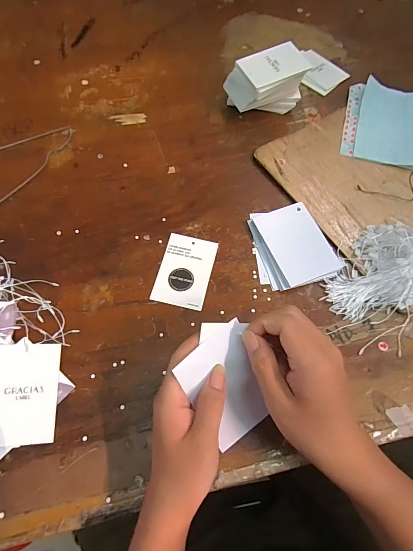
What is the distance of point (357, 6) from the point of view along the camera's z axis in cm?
62.6

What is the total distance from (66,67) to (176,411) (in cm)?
56.2

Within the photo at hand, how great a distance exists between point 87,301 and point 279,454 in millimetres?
254

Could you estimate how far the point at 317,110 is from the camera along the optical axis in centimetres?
50.1

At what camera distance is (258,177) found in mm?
447

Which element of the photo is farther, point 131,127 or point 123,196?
point 131,127

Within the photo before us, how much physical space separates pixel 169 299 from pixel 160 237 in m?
0.083

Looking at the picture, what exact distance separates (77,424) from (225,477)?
0.490 feet

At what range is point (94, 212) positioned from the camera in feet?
1.365

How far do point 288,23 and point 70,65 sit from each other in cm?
39.5

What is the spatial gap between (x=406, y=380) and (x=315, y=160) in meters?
0.300

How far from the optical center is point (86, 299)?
0.366 meters

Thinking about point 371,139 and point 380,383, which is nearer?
point 380,383

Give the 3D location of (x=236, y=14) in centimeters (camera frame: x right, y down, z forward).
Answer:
(5.6, -48.5, 59.9)

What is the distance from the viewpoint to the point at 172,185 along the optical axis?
1.433ft

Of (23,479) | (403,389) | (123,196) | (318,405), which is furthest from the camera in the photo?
(123,196)

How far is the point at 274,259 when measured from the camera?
380mm

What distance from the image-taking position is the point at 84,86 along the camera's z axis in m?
0.512

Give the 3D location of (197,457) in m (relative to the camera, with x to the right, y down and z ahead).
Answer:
(-0.007, 0.136, 0.242)

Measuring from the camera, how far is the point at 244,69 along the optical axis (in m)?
0.443

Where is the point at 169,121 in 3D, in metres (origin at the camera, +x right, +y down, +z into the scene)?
(-0.056, -0.232, 0.486)

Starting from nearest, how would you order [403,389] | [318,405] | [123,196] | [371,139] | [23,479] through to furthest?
[318,405]
[23,479]
[403,389]
[123,196]
[371,139]

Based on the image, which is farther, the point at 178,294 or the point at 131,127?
the point at 131,127
